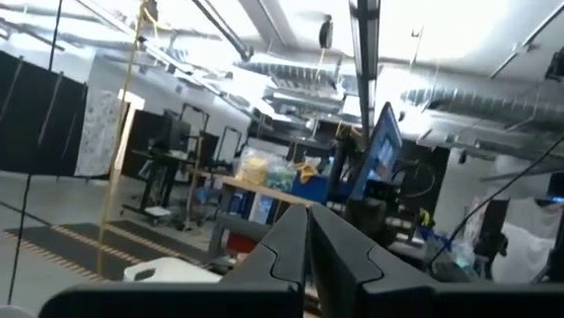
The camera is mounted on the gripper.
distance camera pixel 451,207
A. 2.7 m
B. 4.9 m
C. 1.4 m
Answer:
B. 4.9 m
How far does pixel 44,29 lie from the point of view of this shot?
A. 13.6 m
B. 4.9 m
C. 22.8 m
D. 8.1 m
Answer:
B. 4.9 m
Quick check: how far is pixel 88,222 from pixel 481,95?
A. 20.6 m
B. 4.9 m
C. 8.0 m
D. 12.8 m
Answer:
B. 4.9 m
